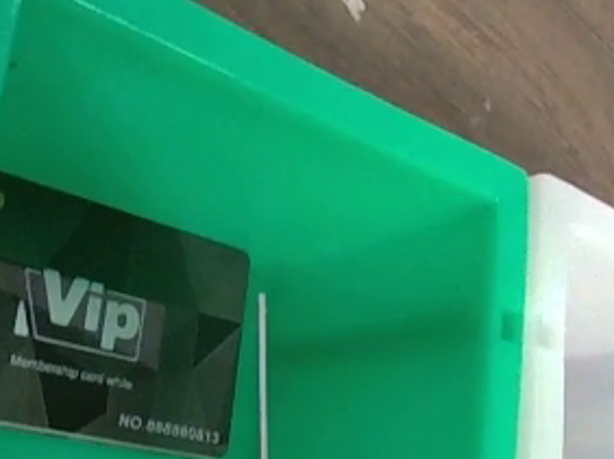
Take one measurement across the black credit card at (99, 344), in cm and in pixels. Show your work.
True span ≈ 5.3 cm
Edges: (85, 435), (122, 212)
Apparent span = √((122 - 85)² + (435 - 212)²) = 226 px
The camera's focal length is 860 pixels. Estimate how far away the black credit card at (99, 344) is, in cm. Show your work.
Distance from the camera = focal length · true span / apparent span = 860 · 5.3 / 226 = 20.2 cm
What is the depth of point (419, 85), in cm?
28.0
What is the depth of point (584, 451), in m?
0.281
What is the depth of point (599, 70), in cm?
34.1
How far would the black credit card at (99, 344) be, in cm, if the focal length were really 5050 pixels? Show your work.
Distance from the camera = focal length · true span / apparent span = 5050 · 5.3 / 226 = 118.4 cm
